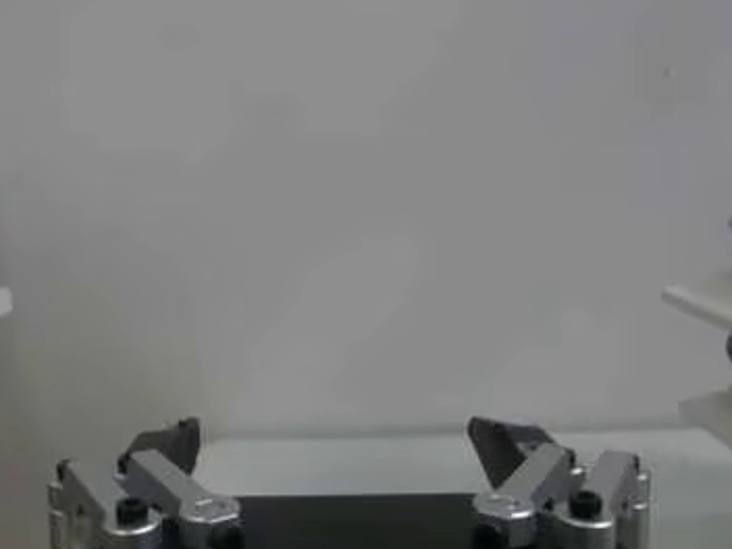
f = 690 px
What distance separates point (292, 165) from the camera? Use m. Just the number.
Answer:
0.698
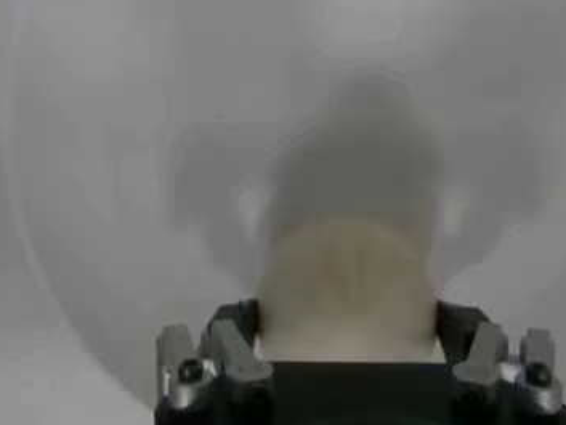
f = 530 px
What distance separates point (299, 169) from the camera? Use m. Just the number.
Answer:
0.242
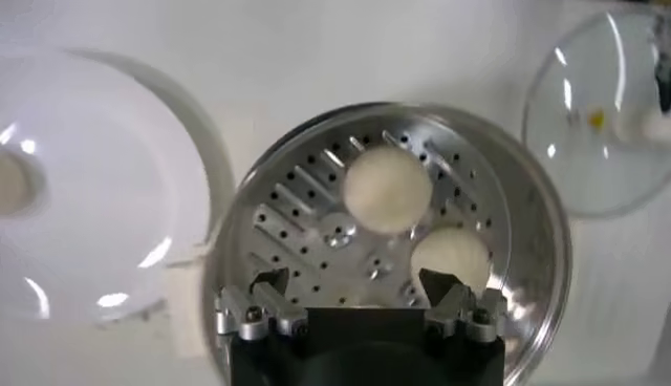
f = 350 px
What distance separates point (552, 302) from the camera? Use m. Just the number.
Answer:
0.302
